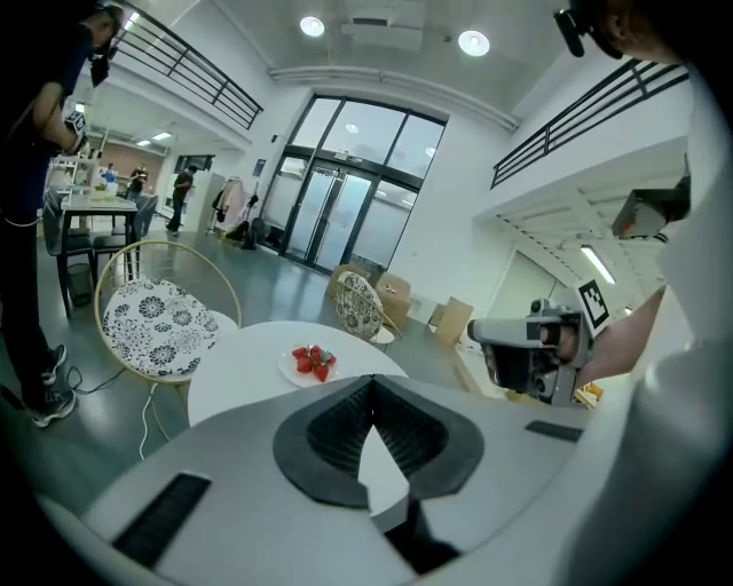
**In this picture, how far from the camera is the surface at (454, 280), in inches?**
133.1 inches

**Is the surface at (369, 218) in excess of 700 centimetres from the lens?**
No

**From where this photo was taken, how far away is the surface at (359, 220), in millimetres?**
3673 millimetres

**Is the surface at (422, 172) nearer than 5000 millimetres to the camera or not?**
Yes

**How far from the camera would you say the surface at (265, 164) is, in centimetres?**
326.0 centimetres

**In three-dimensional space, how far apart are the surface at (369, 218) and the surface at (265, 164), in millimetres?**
2937 millimetres

